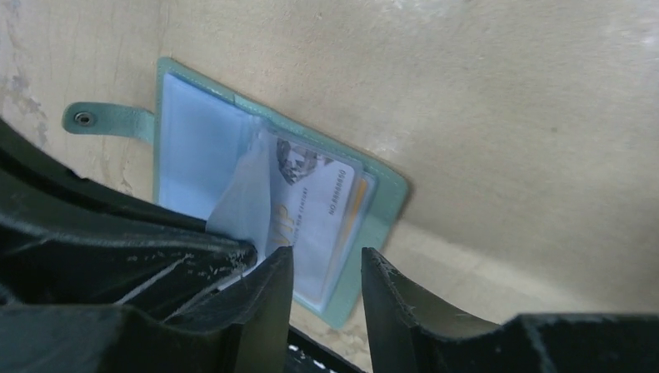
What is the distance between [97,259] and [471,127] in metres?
0.148

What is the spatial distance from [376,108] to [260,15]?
71 mm

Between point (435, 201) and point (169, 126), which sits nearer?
point (435, 201)

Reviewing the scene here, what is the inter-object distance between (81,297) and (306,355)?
149 mm

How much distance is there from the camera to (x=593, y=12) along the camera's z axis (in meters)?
0.115

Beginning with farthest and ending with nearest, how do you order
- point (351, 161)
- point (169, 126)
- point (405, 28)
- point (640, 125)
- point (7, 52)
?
point (7, 52), point (169, 126), point (351, 161), point (405, 28), point (640, 125)

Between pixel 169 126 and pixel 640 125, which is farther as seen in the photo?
pixel 169 126

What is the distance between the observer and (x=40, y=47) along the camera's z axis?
26.5cm

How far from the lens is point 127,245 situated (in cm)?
12.9

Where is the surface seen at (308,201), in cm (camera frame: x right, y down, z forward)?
(-1.1, 0.8, 18.4)

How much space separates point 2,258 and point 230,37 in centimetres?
13.2

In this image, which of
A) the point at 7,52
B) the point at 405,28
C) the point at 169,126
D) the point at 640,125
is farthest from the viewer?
the point at 7,52

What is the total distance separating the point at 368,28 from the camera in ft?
0.491

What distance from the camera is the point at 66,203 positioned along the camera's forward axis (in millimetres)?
122

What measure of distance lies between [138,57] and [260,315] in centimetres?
20.5

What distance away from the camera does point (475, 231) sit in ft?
0.514

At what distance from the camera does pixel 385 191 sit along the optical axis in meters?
0.170

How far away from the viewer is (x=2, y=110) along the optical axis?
1.071ft

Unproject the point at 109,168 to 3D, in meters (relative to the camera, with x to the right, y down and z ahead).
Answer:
(-0.168, -0.014, 0.276)

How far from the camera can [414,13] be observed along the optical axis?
0.140 metres

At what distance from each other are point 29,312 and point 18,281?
0.353ft

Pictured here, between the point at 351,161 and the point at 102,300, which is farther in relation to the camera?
the point at 351,161

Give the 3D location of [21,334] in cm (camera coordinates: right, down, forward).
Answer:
(-2.7, 1.3, 3.1)
